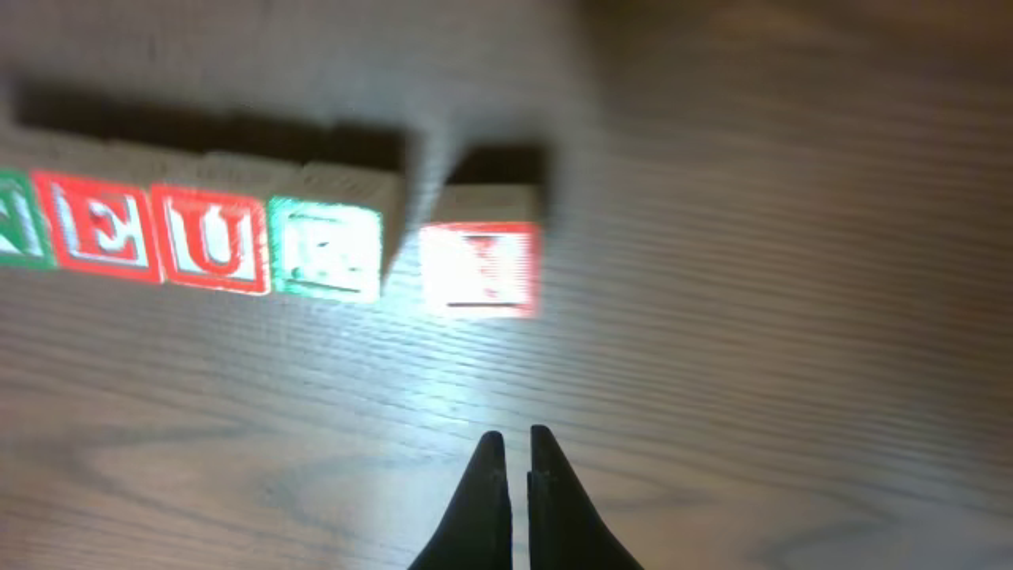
A gripper closing on the red-faced cube at [209, 222] needs an opening of about 3.0 cm.
The width of the green-edged cube at [325, 235] is 3.0 cm.
The distance of the red-faced cube at [209, 222] from the green-edged cube at [325, 235] is about 3.1 cm.
